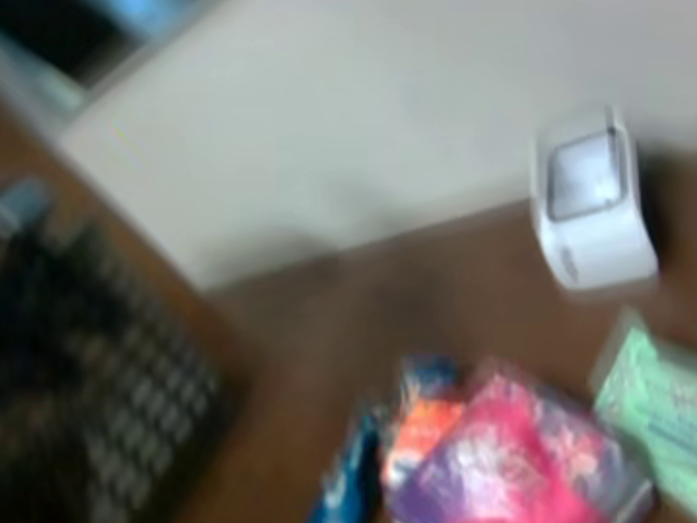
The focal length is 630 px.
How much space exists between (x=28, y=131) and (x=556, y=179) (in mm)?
917

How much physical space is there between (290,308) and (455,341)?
0.343 metres

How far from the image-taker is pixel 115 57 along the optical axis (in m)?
0.872

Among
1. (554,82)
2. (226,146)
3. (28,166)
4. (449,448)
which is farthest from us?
(28,166)

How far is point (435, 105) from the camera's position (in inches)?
25.98

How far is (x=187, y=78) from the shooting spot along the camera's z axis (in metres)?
0.793

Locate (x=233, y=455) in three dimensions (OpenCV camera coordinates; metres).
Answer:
(-0.123, 0.211, 0.705)

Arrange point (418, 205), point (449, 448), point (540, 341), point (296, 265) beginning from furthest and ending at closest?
point (296, 265) > point (418, 205) > point (540, 341) > point (449, 448)

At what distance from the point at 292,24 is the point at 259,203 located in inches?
12.01

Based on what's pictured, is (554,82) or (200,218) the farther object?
(200,218)

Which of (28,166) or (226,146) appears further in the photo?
(28,166)

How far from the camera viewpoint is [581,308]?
1.688 ft

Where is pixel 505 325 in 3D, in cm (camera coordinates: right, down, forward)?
(14.3, 5.8, 56.3)

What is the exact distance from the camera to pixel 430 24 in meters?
0.594

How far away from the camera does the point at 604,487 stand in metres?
0.338

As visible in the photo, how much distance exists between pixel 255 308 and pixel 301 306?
0.125m

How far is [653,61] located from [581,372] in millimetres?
280

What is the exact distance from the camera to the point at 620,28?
51.9cm

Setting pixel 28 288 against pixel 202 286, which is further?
pixel 202 286

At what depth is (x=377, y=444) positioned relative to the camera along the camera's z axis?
1.702ft

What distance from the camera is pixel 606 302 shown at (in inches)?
19.66

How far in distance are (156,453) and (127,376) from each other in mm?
87

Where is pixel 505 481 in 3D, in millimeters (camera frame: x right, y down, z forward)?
(91, 126, 361)
